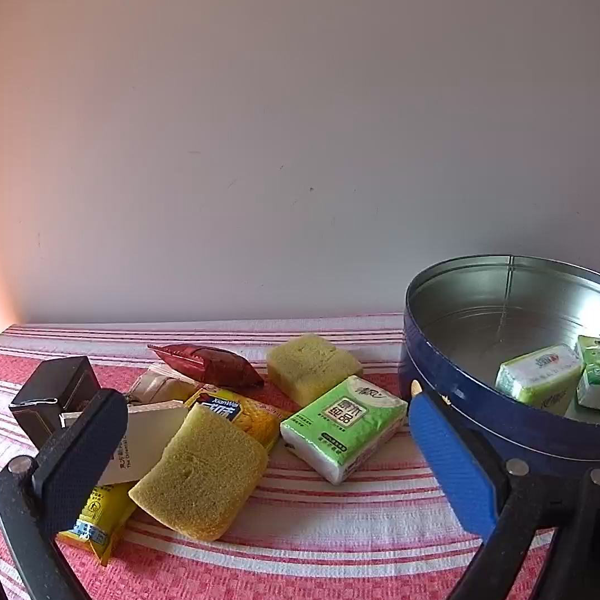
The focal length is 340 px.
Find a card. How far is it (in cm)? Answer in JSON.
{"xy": [146, 439], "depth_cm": 16.1}
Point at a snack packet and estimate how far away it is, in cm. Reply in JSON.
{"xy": [208, 364], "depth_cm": 22.1}
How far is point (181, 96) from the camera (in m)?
0.294
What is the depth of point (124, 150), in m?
0.328
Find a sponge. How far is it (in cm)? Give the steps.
Position in the image: (311, 367)
Opposite edges: (274, 385), (340, 349)
Apparent size = √((340 - 274)² + (385 - 349)²) = 75 px
Real size ≈ 5.8 cm
Distance from the camera = focal length × real size / apparent size = 340 × 5.8 / 75 = 26.3 cm
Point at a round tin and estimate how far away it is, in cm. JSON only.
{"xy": [515, 428], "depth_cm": 12.3}
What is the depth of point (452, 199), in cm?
30.0
